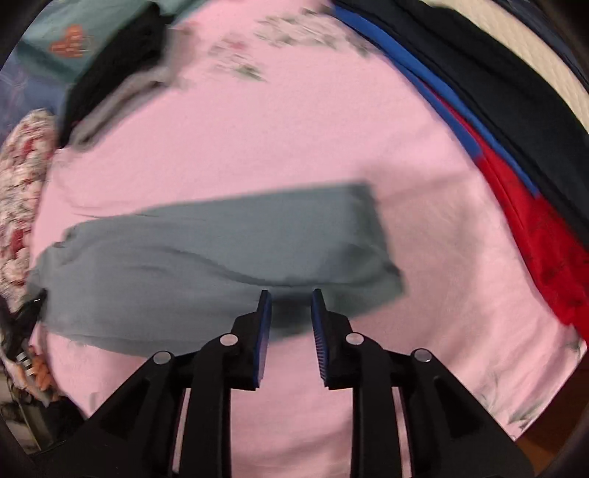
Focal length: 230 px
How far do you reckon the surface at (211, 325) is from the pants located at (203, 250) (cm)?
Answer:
Roughly 6.0cm.
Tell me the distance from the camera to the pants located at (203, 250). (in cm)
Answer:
Roughly 17.1cm.
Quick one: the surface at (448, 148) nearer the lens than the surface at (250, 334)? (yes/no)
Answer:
No.
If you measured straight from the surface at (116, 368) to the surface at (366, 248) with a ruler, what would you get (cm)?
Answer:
Roughly 27.5cm.
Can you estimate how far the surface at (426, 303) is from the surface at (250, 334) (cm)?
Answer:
Roughly 11.9cm.
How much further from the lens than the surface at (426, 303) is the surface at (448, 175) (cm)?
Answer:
Roughly 2.4cm.
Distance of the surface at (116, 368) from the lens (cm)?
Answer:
Roughly 15.9cm.
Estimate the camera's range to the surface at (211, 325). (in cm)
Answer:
Roughly 15.5cm.
